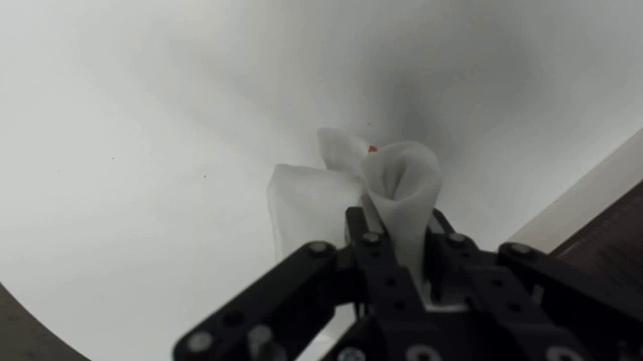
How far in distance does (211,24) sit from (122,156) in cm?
15.3

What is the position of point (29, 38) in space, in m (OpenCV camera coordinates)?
(-0.234, -0.115, 0.295)

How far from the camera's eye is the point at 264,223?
0.412m

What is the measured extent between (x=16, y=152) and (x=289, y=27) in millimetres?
275

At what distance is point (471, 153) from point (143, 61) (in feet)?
1.003

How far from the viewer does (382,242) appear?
127 mm

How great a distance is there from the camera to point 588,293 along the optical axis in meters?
0.102

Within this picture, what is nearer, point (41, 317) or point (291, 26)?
point (291, 26)

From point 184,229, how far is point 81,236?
0.348 ft

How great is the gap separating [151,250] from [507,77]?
0.401 m

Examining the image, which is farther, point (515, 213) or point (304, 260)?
point (515, 213)

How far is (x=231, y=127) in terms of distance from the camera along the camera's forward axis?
35.3 cm

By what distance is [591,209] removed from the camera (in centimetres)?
31.9

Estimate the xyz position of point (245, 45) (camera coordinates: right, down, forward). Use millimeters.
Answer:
(-67, -118, 319)

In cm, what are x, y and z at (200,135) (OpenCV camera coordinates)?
(-11.7, -4.4, 35.3)

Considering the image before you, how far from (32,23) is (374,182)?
0.309 m

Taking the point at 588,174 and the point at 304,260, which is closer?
the point at 304,260

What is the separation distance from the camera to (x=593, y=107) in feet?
1.105

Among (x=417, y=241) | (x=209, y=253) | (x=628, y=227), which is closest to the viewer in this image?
(x=417, y=241)

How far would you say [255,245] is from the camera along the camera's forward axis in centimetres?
42.5

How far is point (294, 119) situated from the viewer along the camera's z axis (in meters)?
0.357

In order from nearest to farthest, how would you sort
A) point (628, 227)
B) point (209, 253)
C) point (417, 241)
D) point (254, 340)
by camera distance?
point (254, 340)
point (417, 241)
point (628, 227)
point (209, 253)

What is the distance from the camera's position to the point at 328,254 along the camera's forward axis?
0.387 feet
